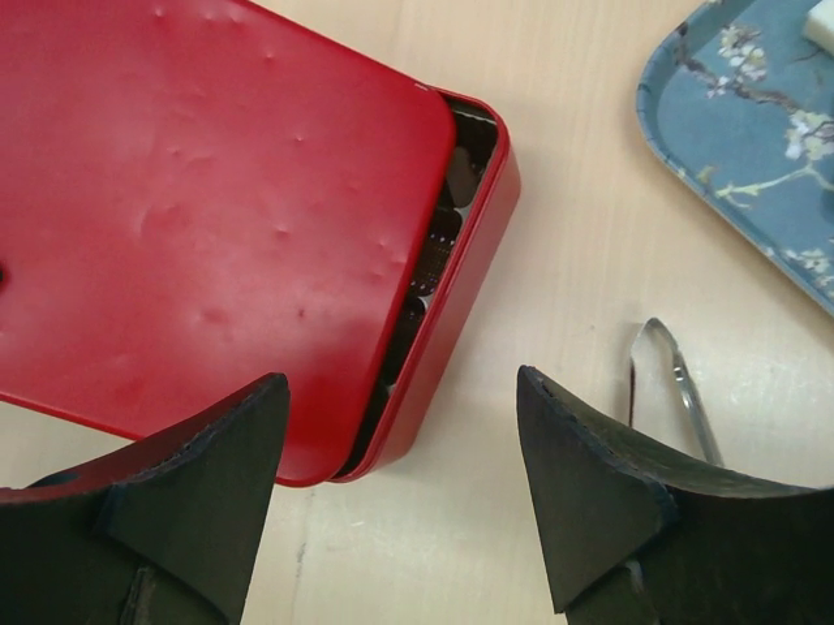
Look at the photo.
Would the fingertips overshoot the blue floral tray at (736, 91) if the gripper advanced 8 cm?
No.
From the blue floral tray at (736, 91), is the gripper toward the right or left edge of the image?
Left.
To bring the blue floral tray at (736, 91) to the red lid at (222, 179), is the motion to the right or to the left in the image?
Left.
